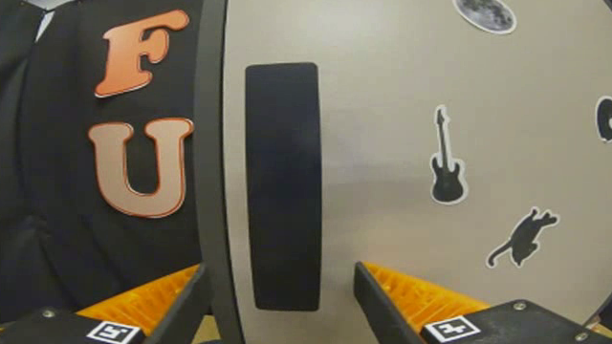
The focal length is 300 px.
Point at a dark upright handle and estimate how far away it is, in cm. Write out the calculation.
Location: (284, 182)
Edges: (247, 186), (321, 186)
Span in the image = 321 − 247 = 74 px
Actual span ≈ 3.4 cm
Distance = focal length × actual span / span in the image = 300 × 3.4 / 74 = 13.8 cm
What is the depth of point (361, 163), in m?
0.14
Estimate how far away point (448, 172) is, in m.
0.13
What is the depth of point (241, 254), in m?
0.14
